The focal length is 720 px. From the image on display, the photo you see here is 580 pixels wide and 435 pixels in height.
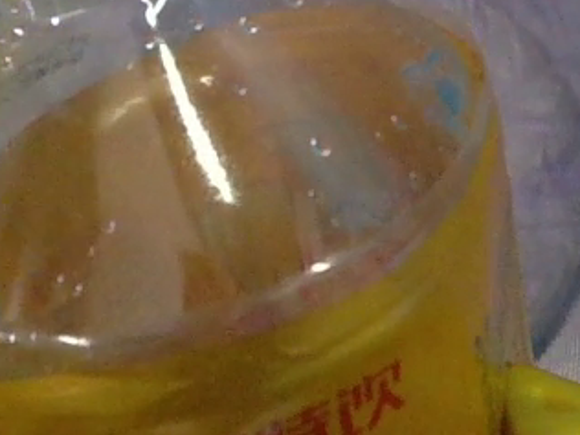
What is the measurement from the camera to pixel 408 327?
6.8cm

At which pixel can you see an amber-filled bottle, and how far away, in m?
[223, 296], 0.066 m

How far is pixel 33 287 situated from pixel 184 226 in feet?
0.053

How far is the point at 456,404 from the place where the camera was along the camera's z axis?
7.4cm

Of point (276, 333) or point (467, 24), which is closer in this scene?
point (276, 333)

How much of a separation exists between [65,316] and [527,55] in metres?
0.281

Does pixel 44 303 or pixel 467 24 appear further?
pixel 467 24

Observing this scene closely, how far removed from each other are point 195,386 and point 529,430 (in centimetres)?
3.6

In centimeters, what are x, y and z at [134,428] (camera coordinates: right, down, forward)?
(-1.3, 1.8, 6.4)

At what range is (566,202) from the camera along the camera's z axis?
31.9 cm

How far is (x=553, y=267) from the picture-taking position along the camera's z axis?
32.7cm

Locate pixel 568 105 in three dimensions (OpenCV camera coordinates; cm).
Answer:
(12.1, -4.9, 31.0)

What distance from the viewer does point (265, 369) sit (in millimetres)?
64

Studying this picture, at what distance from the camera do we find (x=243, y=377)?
64 mm

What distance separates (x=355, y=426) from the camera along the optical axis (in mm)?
68

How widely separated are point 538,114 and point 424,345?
0.877 ft

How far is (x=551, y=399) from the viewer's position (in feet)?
0.272
